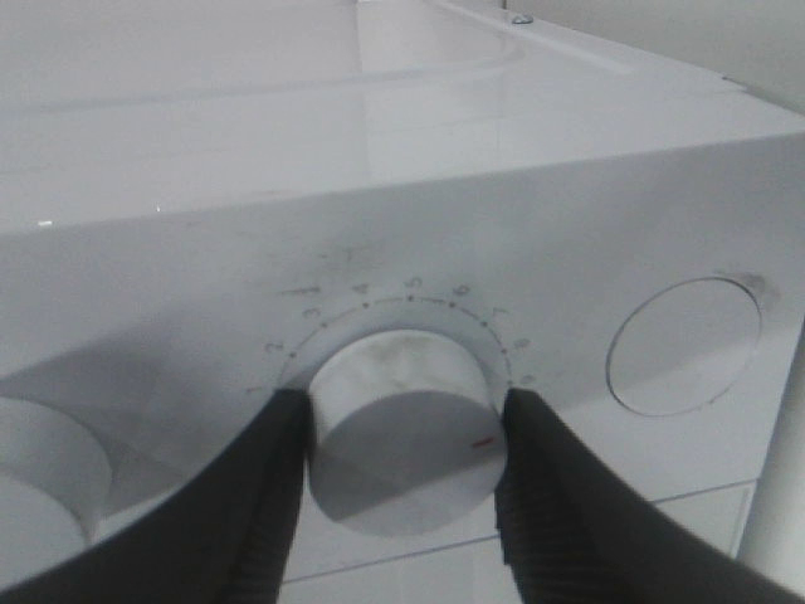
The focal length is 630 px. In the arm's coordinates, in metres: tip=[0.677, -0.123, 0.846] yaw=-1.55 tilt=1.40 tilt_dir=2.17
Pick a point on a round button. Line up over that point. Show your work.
Round button: pixel (686, 346)
Going straight down, the gripper lands at: (403, 443)
Offset right in the picture ≈ -0.009 m (measured parallel to the ground, though from here the point appears right of the landing spot)
Offset up in the picture ≈ 0.001 m
Picture right, in the arm's axes = (cos(yaw), sin(yaw)) = (cos(-1.55), sin(-1.55)) = (0.021, -1.000)
Picture up, in the arm's axes = (-sin(yaw), cos(yaw)) = (1.000, 0.021)
Move = offset right × picture right + offset up × picture up = -0.009 × (0.021, -1.000) + 0.001 × (1.000, 0.021) = (0.001, 0.009) m
New position = tip + move = (0.677, -0.123) + (0.001, 0.009) = (0.678, -0.114) m
Length of the move = √(0.001² + 0.009²) = 0.009 m
Lined up before moving (within 0.02 m)? 0.009 < 0.02, so yes
